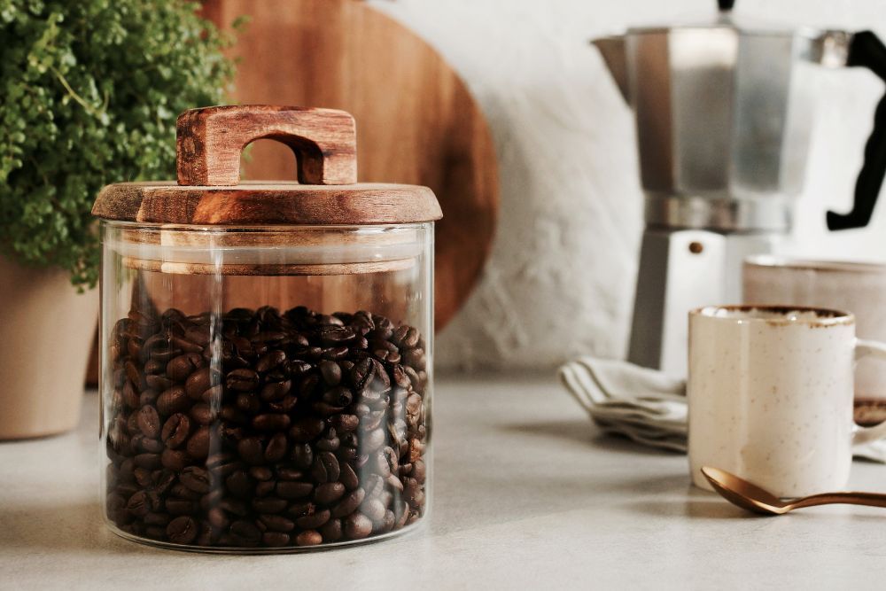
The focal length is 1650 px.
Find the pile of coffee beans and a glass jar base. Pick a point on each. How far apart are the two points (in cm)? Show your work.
Pile of coffee beans: pixel (265, 426), depth ≈ 53.4 cm
Glass jar base: pixel (267, 550), depth ≈ 54.0 cm
Offset in the image plane ≈ 4.1 cm
Depth offset = 54.0 − 53.4 = 0.6 cm
Straight-line distance = √(offset in the image plane² + depth offset²) = √(4.1² + 0.6²) = 4.1 cm
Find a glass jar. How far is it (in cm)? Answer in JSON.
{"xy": [267, 347], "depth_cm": 53.8}
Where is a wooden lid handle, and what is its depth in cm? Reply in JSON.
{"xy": [255, 122], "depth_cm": 55.3}
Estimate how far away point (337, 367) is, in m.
0.542
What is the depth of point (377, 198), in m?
0.537
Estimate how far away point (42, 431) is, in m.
0.715
